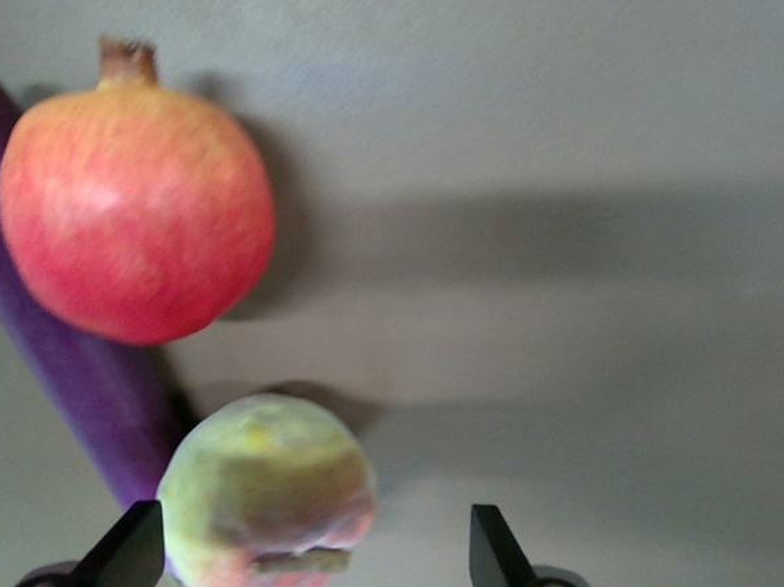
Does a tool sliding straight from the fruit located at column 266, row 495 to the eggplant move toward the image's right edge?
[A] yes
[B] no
[B]

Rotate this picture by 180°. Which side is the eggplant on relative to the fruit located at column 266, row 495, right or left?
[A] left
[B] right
[B]

